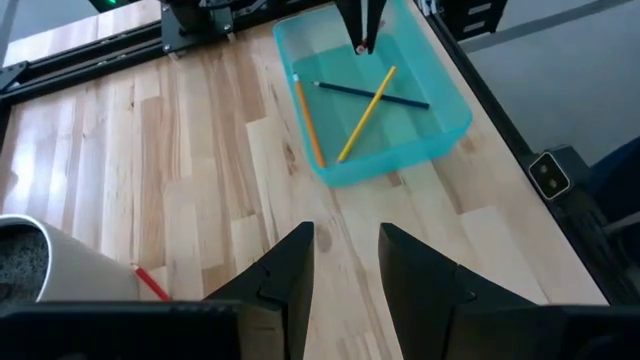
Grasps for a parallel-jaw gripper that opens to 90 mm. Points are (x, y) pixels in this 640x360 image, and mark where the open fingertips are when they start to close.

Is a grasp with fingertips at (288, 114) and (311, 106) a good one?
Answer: Yes

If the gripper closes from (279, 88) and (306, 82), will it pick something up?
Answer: Yes

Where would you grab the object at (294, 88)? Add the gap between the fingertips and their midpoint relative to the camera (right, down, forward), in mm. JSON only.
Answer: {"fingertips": [[279, 101], [311, 93]], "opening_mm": 48, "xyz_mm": [-39, -123, 465]}

